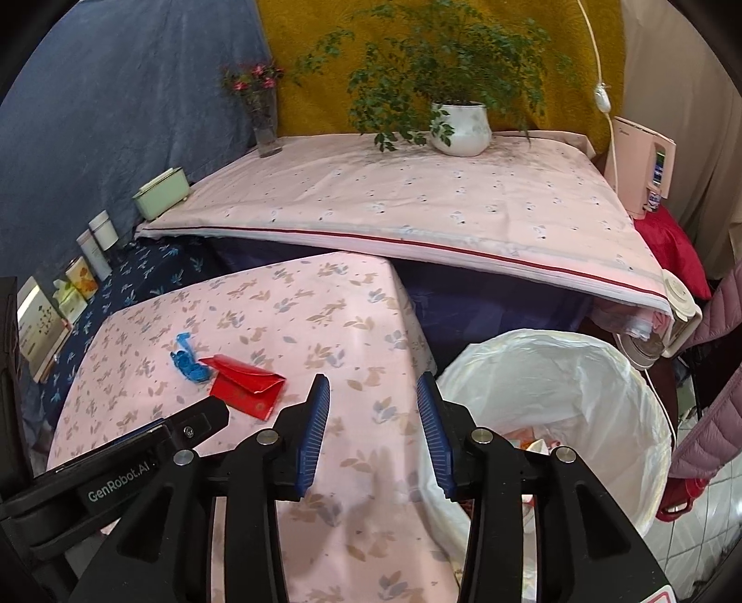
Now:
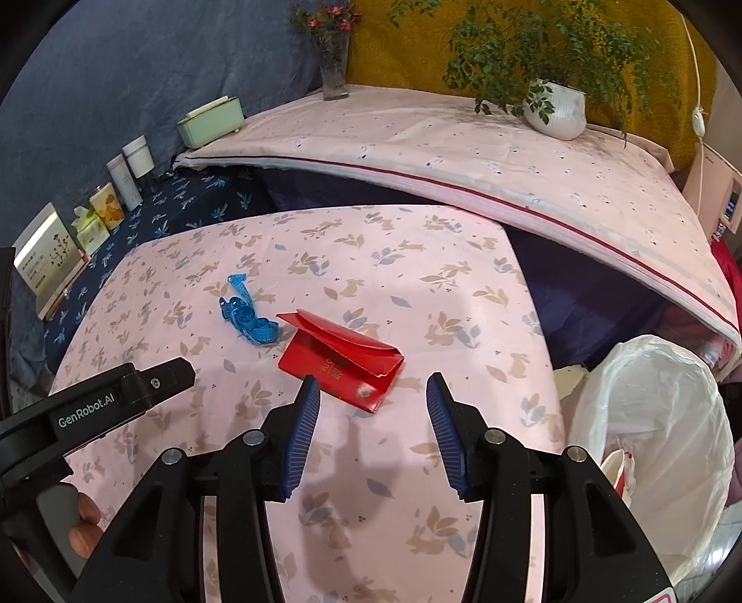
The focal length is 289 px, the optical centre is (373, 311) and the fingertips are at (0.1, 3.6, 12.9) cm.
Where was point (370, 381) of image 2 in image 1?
[262, 399]
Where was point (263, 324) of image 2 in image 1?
[196, 367]
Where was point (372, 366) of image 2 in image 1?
[258, 388]
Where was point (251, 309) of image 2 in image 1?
[189, 358]
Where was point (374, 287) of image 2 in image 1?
[273, 331]
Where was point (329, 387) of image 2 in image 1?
[240, 406]
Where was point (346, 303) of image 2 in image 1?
[253, 346]
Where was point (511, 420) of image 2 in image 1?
[364, 420]
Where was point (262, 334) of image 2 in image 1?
[197, 374]
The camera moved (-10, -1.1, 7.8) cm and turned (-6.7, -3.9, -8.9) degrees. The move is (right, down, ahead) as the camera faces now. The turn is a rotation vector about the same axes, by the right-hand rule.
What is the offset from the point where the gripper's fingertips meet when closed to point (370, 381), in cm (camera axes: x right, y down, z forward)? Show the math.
Match in image 1: (262, 399)
Lens distortion: too large to triangulate
Depth by eye ≈ 20.3 cm
Right of the camera = (x - centre x) * depth / focal length = (370 - 373) * 20.3 / 289 = -0.2 cm
Down from the camera = (y - centre y) * depth / focal length = (381 - 311) * 20.3 / 289 = 4.9 cm
Offset = (right, down, depth) - fingertips = (-0.2, 4.9, 20.3) - (0.1, 3.6, 12.9) = (-0.3, 1.3, 7.4) cm
Between the fingers? no
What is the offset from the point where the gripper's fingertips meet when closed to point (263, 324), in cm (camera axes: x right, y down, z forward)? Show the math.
Match in image 1: (196, 367)
Lens distortion: too large to triangulate
Depth by eye ≈ 22.7 cm
Right of the camera ≈ -9.1 cm
Down from the camera ≈ 1.1 cm
Offset = (right, down, depth) - fingertips = (-9.1, 1.1, 22.7) - (0.1, 3.6, 12.9) = (-9.2, -2.5, 9.8) cm
Between the fingers? no
